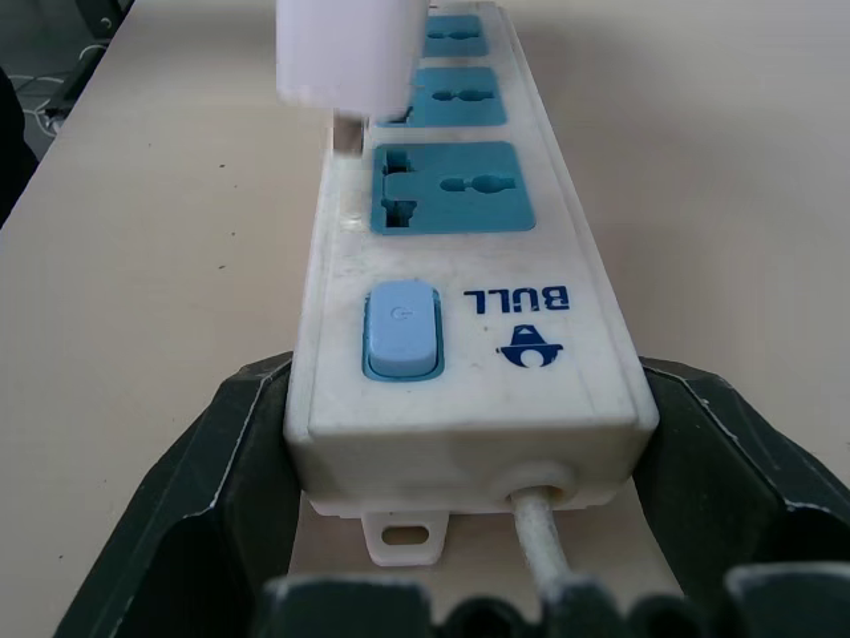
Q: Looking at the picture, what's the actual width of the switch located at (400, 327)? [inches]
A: 0.5 in.
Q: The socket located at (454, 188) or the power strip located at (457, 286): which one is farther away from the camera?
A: The socket.
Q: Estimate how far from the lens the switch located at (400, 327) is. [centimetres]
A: 7.9 cm.
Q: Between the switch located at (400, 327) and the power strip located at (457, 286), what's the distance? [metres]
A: 0.014 m.
